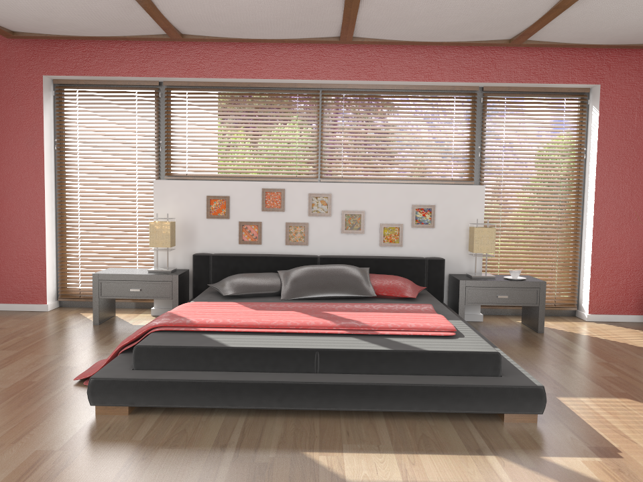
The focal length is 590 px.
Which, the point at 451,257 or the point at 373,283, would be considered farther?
the point at 451,257

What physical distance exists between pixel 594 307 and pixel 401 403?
3.30 meters

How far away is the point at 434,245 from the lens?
17.2 feet

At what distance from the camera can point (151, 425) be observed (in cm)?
274

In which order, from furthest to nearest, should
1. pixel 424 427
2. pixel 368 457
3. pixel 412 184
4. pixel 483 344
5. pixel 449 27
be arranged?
pixel 412 184
pixel 449 27
pixel 483 344
pixel 424 427
pixel 368 457

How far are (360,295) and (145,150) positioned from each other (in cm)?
250

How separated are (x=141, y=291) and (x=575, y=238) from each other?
390 cm

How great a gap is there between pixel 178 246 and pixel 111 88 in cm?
158

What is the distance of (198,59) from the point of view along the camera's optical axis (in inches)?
205

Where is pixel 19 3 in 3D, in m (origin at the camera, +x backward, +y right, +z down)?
(-3.98, -2.03, -1.59)

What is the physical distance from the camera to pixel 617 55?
206 inches

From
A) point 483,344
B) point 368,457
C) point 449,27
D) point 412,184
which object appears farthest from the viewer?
point 412,184

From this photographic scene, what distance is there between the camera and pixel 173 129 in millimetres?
5497

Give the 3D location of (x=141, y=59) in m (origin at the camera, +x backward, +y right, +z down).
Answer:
(-5.22, -1.58, -1.59)

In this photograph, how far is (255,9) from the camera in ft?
13.2

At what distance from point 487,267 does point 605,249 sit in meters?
1.03

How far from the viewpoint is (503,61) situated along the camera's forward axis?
5.23 m

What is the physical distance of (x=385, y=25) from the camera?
174 inches

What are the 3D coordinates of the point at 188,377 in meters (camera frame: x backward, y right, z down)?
(-2.87, -0.65, 0.66)

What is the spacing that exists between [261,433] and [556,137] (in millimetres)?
4166

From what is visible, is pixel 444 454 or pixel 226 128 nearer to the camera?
pixel 444 454

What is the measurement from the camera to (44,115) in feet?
17.3

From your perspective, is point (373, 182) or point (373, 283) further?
point (373, 182)
